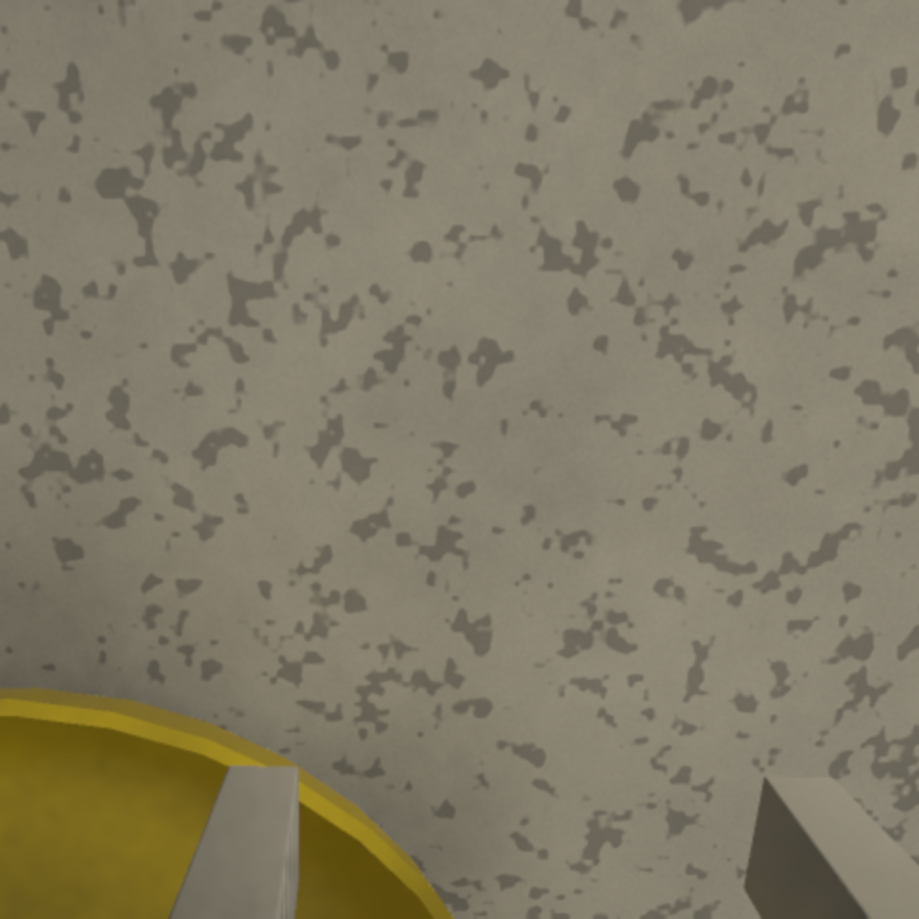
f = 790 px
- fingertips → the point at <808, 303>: 116 millimetres
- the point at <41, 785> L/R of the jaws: left
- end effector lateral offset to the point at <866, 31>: right by 70 millimetres
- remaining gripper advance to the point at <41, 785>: 70 millimetres
